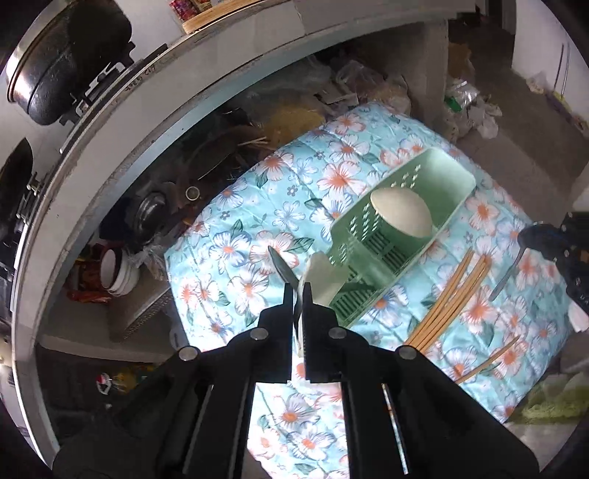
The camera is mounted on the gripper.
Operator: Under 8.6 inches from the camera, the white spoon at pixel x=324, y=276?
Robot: yes
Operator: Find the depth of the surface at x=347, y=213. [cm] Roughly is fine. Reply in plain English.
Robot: Along the camera's viewing axis, the surface at x=347, y=213 is 18 centimeters out.
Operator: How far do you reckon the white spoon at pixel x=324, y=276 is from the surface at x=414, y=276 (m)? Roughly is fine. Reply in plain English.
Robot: From the white spoon at pixel x=324, y=276 to the surface at x=414, y=276 it is 0.18 meters.
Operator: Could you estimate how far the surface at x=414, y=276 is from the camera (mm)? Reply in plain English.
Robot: The distance between the lens and the surface at x=414, y=276 is 266 millimeters.
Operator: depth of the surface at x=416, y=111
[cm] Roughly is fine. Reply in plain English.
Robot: The range from the camera to the surface at x=416, y=111 is 56 centimeters.
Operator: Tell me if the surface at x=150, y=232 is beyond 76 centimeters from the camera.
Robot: no
